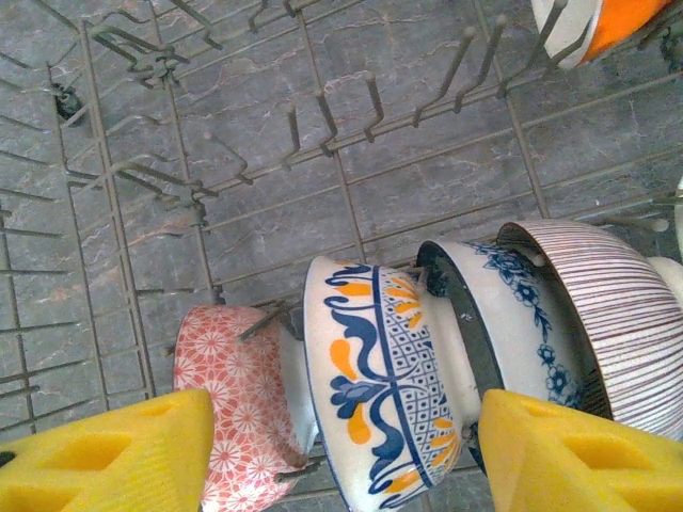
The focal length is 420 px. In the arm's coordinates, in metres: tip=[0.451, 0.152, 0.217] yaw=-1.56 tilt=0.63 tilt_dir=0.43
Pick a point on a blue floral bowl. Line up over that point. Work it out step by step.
Blue floral bowl: at (502, 309)
Going straight down, the gripper lands at: (387, 374)
Error right in the image ≈ 0.038 m
Error up in the image ≈ 0.021 m
Image right, in the arm's axes = (cos(yaw), sin(yaw)) = (cos(-1.56), sin(-1.56)) = (0.011, -1.000)
Image up, in the arm's axes = (-sin(yaw), cos(yaw)) = (1.000, 0.011)
Move = error right × image right + error up × image up = 0.038 × (0.011, -1.000) + 0.021 × (1.000, 0.011) = (0.021, -0.038) m
Goal = tip + move = (0.451, 0.152) + (0.021, -0.038) = (0.472, 0.114) m
Length of the move = √(0.021² + (-0.038)²) = 0.043 m
Lined up to begin with (within 0.02 m)? 0.043 ≥ 0.02, so no
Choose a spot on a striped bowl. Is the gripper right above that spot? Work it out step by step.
Striped bowl: at (619, 309)
Going straight down, the gripper lands at: (387, 374)
Error right in the image ≈ 0.074 m
Error up in the image ≈ 0.021 m
Image right, in the arm's axes = (cos(yaw), sin(yaw)) = (cos(-1.56), sin(-1.56)) = (0.011, -1.000)
Image up, in the arm's axes = (-sin(yaw), cos(yaw)) = (1.000, 0.011)
Move = error right × image right + error up × image up = 0.074 × (0.011, -1.000) + 0.021 × (1.000, 0.011) = (0.022, -0.074) m
Goal = tip + move = (0.451, 0.152) + (0.022, -0.074) = (0.473, 0.078) m
Length of the move = √(0.022² + (-0.074)²) = 0.077 m
Lined up (within 0.02 m)? 0.077 ≥ 0.02, so no
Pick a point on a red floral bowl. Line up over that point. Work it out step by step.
Red floral bowl: at (229, 395)
Going straight down, the gripper lands at: (387, 374)
Error right in the image ≈ -0.075 m
Error up in the image ≈ -0.017 m
Image right, in the arm's axes = (cos(yaw), sin(yaw)) = (cos(-1.56), sin(-1.56)) = (0.011, -1.000)
Image up, in the arm's axes = (-sin(yaw), cos(yaw)) = (1.000, 0.011)
Move = error right × image right + error up × image up = -0.075 × (0.011, -1.000) + (-0.017) × (1.000, 0.011) = (-0.018, 0.075) m
Goal = tip + move = (0.451, 0.152) + (-0.018, 0.075) = (0.433, 0.227) m
Length of the move = √((-0.018)² + 0.075²) = 0.077 m
Lined up to begin with (within 0.02 m)? 0.077 ≥ 0.02, so no
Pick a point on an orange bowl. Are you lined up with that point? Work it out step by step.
Orange bowl: at (608, 21)
Going straight down, the gripper lands at: (387, 374)
Error right in the image ≈ 0.085 m
Error up in the image ≈ 0.136 m
Image right, in the arm's axes = (cos(yaw), sin(yaw)) = (cos(-1.56), sin(-1.56)) = (0.011, -1.000)
Image up, in the arm's axes = (-sin(yaw), cos(yaw)) = (1.000, 0.011)
Move = error right × image right + error up × image up = 0.085 × (0.011, -1.000) + 0.136 × (1.000, 0.011) = (0.137, -0.084) m
Goal = tip + move = (0.451, 0.152) + (0.137, -0.084) = (0.588, 0.068) m
Length of the move = √(0.137² + (-0.084)²) = 0.161 m
Lined up (within 0.02 m)? 0.161 ≥ 0.02, so no
